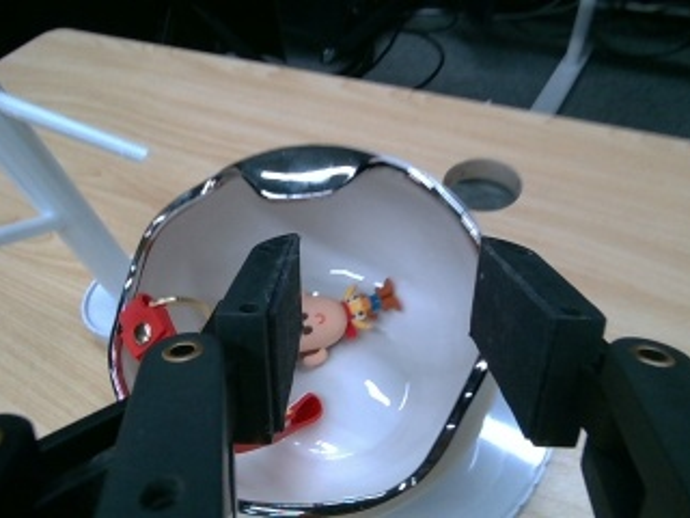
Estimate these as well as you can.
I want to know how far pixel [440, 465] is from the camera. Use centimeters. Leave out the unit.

13.6

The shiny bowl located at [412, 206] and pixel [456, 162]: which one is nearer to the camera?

shiny bowl located at [412, 206]

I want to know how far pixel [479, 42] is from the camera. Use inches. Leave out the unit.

62.1

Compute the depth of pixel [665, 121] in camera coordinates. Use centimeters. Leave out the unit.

124.8

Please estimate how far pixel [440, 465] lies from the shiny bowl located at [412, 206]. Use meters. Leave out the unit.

0.089

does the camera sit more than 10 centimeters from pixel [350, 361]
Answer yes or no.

Yes

